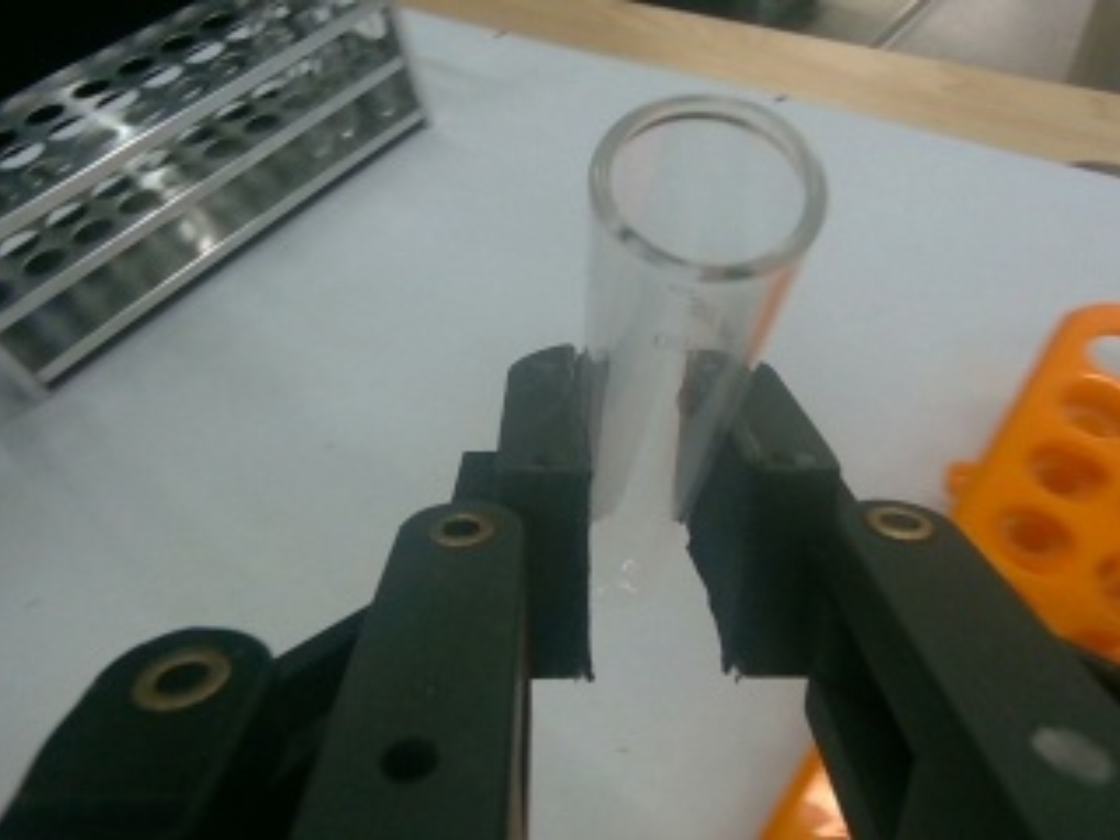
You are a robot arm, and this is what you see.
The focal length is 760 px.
- Is a gripper opening of 0.03 m wide enough to fit around the test tube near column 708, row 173?
A: Yes
B: No
- A
- which way does the test tube need to move to get to the metal rack near column 54, row 215? left or right?
A: right
B: left
- B
- If the gripper picked up the test tube, would it bring it closer to the camera or farther from the camera to place it at the metal rack near column 54, row 215?
A: farther
B: closer
- A
